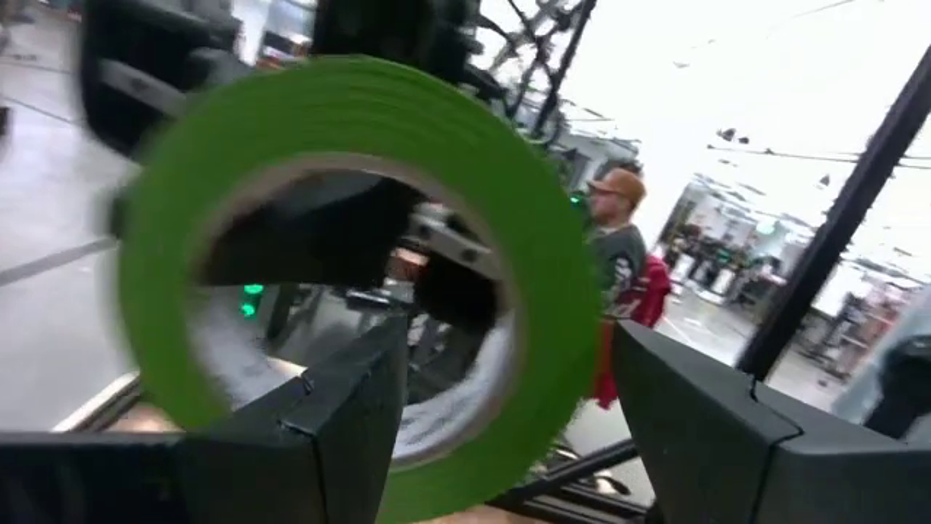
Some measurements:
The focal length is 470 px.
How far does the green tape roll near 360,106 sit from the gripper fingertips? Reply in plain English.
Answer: The separation between the fingertips and the green tape roll near 360,106 measures 2.4 inches.
